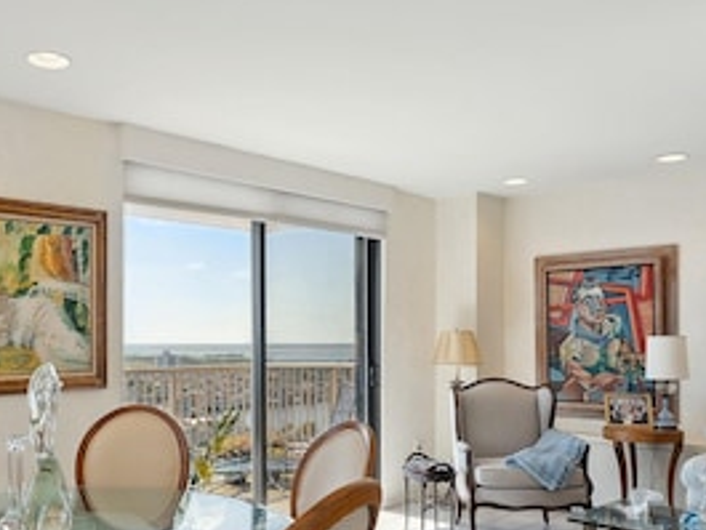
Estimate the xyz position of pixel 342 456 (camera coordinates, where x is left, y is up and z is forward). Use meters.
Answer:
(0.05, -0.65, 2.45)

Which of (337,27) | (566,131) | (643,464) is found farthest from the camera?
(643,464)

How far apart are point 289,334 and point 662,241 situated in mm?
2665

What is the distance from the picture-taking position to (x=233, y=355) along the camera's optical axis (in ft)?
15.8

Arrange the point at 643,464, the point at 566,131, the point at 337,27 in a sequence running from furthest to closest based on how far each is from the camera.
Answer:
the point at 643,464 > the point at 566,131 > the point at 337,27

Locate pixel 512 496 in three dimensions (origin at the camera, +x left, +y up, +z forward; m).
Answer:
(-0.96, -1.46, 4.66)

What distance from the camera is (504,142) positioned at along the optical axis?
4529 millimetres

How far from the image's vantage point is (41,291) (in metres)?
3.43

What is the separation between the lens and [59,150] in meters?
3.60

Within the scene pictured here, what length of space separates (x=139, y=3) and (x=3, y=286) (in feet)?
5.09

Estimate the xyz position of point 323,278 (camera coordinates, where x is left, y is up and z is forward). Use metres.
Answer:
(0.25, -0.12, 5.44)

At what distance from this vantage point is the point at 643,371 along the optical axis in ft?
17.8

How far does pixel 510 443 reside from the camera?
526cm

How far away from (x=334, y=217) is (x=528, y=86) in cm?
196

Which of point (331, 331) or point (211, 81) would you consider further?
point (331, 331)

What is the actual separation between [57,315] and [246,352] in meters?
1.58

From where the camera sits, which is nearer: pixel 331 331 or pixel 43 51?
pixel 43 51

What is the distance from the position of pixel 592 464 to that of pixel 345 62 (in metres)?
3.77

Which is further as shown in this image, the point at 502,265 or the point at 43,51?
the point at 502,265

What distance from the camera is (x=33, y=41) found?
9.08 feet

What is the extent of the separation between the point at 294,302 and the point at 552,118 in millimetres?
2051

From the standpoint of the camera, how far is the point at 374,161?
488 centimetres

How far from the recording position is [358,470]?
96.5 inches
